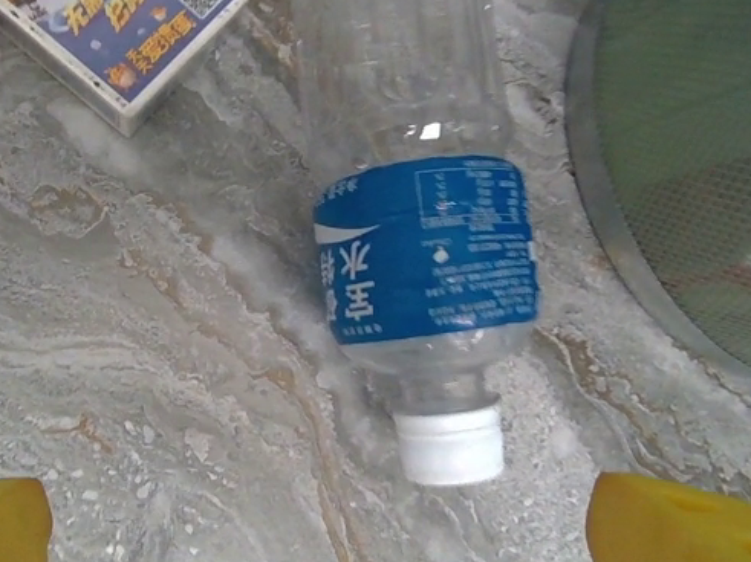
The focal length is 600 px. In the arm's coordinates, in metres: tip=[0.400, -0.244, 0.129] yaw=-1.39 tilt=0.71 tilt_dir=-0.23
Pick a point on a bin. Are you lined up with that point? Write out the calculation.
Bin: pixel (690, 147)
Spot straight below the gripper: (211, 455)
Gap right in the picture ~ 0.144 m
Gap up in the picture ~ 0.097 m
Picture right, in the arm's axes = (cos(yaw), sin(yaw)) = (cos(-1.39), sin(-1.39)) = (0.180, -0.984)
Picture up, in the arm's axes = (-sin(yaw), cos(yaw)) = (0.984, 0.180)
Move = gap right * picture right + gap up * picture up = 0.144 * (0.180, -0.984) + 0.097 * (0.984, 0.180) = (0.121, -0.124) m
New position = tip + move = (0.400, -0.244) + (0.121, -0.124) = (0.521, -0.368) m
Length of the move = sqrt(0.121**2 + (-0.124)**2) = 0.173 m
Lined up (within 0.02 m)? 0.173 >= 0.02, so no
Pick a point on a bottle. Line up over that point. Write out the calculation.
Bottle: pixel (425, 261)
Spot straight below the gripper: (211, 455)
Gap right in the picture ~ 0.044 m
Gap up in the picture ~ 0.051 m
Picture right, in the arm's axes = (cos(yaw), sin(yaw)) = (cos(-1.39), sin(-1.39)) = (0.180, -0.984)
Picture up, in the arm's axes = (-sin(yaw), cos(yaw)) = (0.984, 0.180)
Move = gap right * picture right + gap up * picture up = 0.044 * (0.180, -0.984) + 0.051 * (0.984, 0.180) = (0.058, -0.034) m
New position = tip + move = (0.400, -0.244) + (0.058, -0.034) = (0.458, -0.278) m
Length of the move = sqrt(0.058**2 + (-0.034)**2) = 0.067 m
Already lined up (within 0.02 m)? 0.067 >= 0.02, so no
